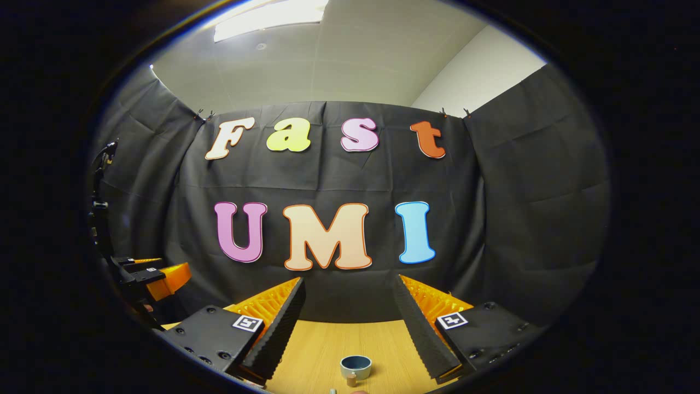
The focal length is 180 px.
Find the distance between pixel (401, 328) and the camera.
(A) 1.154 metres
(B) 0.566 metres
B

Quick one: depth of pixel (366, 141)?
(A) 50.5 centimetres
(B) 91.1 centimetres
B

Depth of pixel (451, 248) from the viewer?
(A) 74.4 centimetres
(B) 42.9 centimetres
A

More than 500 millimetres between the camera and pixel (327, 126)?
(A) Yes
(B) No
A

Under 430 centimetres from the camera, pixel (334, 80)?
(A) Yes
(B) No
A

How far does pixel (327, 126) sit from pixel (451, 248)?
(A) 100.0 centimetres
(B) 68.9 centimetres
A

